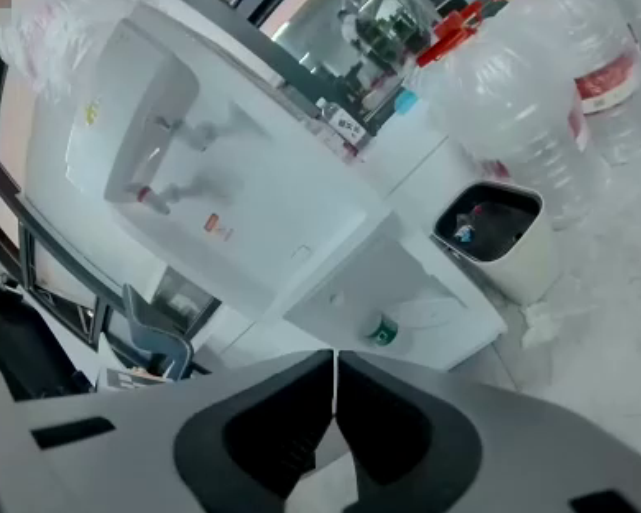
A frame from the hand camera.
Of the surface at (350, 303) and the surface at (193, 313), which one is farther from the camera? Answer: The surface at (193, 313)
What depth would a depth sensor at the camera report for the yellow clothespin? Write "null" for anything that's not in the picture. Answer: null
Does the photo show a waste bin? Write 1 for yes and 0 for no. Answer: 1
